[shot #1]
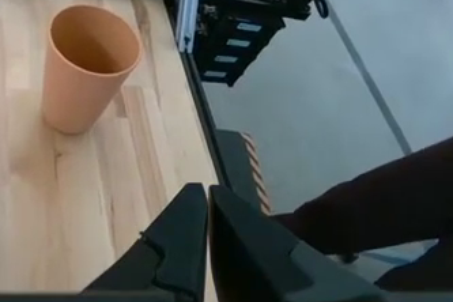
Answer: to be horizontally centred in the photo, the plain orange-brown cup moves right.
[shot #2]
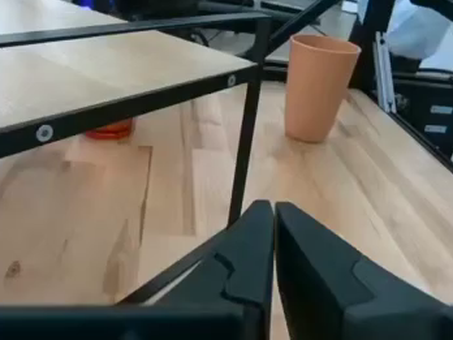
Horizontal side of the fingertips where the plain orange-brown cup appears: right
